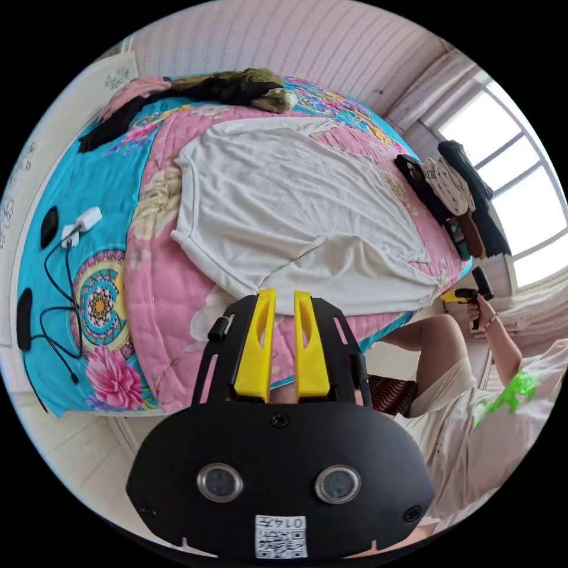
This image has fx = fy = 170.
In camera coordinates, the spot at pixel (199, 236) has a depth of 9 inches.
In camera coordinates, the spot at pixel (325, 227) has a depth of 12 inches.
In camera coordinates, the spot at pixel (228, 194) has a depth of 10 inches.
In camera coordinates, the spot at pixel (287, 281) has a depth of 10 inches.
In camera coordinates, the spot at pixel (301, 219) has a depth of 12 inches.
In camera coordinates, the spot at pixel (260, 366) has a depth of 3 inches.
